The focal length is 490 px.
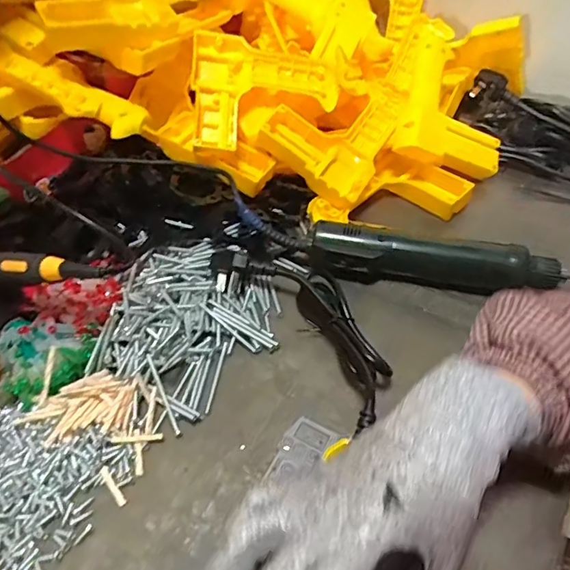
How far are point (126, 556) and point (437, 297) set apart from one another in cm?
30.7

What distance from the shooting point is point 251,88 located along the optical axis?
0.500 metres

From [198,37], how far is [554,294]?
1.323ft

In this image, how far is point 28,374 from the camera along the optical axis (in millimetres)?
342

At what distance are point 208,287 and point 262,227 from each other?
0.073 m

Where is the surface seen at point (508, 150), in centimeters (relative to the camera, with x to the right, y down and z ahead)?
(25.0, -15.0, 54.5)

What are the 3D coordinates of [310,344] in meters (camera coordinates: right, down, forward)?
(0.021, 0.048, 0.398)

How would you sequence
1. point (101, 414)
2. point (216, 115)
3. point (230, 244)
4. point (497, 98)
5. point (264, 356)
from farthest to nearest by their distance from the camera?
1. point (497, 98)
2. point (216, 115)
3. point (230, 244)
4. point (264, 356)
5. point (101, 414)

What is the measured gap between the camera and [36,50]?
45.3cm

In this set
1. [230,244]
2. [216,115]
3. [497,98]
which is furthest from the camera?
[497,98]

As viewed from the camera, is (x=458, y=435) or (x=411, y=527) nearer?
(x=411, y=527)

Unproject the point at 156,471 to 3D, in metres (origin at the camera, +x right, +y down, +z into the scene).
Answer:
(-0.086, 0.125, 0.327)

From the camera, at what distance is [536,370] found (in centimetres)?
26.7

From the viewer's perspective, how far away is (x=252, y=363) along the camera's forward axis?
38.7cm

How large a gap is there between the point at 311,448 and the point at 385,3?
23.12 inches

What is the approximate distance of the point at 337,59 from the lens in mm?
497

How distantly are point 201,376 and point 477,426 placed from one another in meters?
0.209

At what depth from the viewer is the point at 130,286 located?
41.0 centimetres

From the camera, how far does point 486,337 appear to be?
30.2cm

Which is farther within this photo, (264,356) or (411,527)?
(264,356)

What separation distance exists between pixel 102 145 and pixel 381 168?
30.0cm

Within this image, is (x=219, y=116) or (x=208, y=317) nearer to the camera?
(x=208, y=317)

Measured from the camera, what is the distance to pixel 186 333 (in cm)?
39.0
